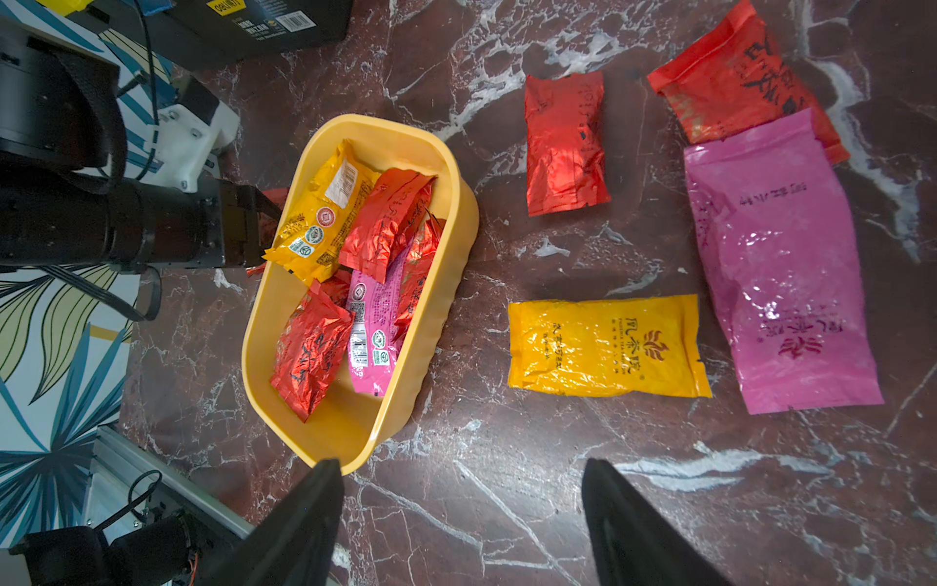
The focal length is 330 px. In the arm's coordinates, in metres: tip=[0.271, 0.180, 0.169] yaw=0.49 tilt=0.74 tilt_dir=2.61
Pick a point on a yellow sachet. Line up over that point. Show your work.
Yellow sachet: pixel (606, 347)
Spot straight below the gripper: (556, 396)
Offset right in the image ≈ 0.037 m
Offset up in the image ≈ 0.033 m
Image right, in the arm's axes = (cos(yaw), sin(yaw)) = (cos(0.49), sin(0.49)) = (0.882, 0.471)
Image up, in the arm's axes = (-sin(yaw), cos(yaw)) = (-0.471, 0.882)
Move = offset right · image right + offset up · image up = 0.037 · (0.882, 0.471) + 0.033 · (-0.471, 0.882) = (0.017, 0.047) m
New position = tip + move = (0.271, 0.180) + (0.017, 0.047) = (0.288, 0.227) m
Length of the move = √(0.017² + 0.047²) = 0.050 m
Already lined up (within 0.02 m)? 0.050 ≥ 0.02, so no
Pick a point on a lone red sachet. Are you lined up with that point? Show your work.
Lone red sachet: pixel (565, 145)
Spot straight below the gripper: (556, 396)
Offset right in the image ≈ 0.018 m
Offset up in the image ≈ 0.156 m
Image right, in the arm's axes = (cos(yaw), sin(yaw)) = (cos(0.49), sin(0.49)) = (0.882, 0.471)
Image up, in the arm's axes = (-sin(yaw), cos(yaw)) = (-0.471, 0.882)
Move = offset right · image right + offset up · image up = 0.018 · (0.882, 0.471) + 0.156 · (-0.471, 0.882) = (-0.058, 0.146) m
New position = tip + move = (0.271, 0.180) + (-0.058, 0.146) = (0.213, 0.326) m
Length of the move = √((-0.058)² + 0.146²) = 0.157 m
Lined up (within 0.02 m)? 0.157 ≥ 0.02, so no
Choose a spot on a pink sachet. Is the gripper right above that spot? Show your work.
Pink sachet: pixel (781, 262)
Spot straight below the gripper: (556, 396)
Offset right in the image ≈ 0.117 m
Offset up in the image ≈ 0.073 m
Image right, in the arm's axes = (cos(yaw), sin(yaw)) = (cos(0.49), sin(0.49)) = (0.882, 0.471)
Image up, in the arm's axes = (-sin(yaw), cos(yaw)) = (-0.471, 0.882)
Move = offset right · image right + offset up · image up = 0.117 · (0.882, 0.471) + 0.073 · (-0.471, 0.882) = (0.069, 0.119) m
New position = tip + move = (0.271, 0.180) + (0.069, 0.119) = (0.340, 0.299) m
Length of the move = √(0.069² + 0.119²) = 0.138 m
Lined up (within 0.02 m)? 0.138 ≥ 0.02, so no
